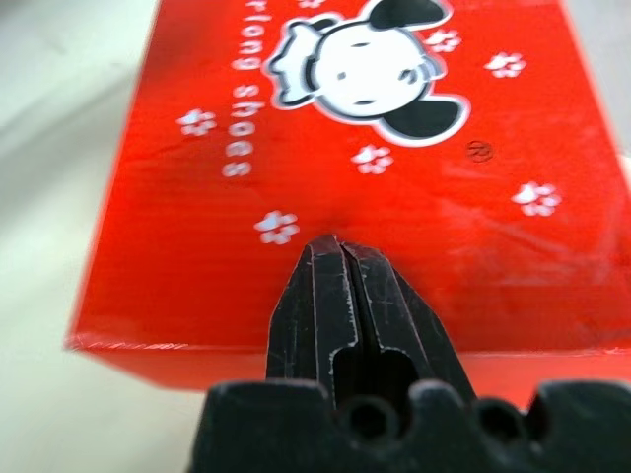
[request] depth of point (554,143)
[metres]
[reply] 0.121 metres or so.
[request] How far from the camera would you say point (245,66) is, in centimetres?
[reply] I'd say 14.5 centimetres.
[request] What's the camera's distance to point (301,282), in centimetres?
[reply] Its depth is about 7.5 centimetres.
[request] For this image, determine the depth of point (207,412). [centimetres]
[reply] That's 4.8 centimetres.
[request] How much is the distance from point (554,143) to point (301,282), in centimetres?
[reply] Around 9.9 centimetres.
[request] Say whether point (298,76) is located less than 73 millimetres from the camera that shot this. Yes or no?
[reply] no
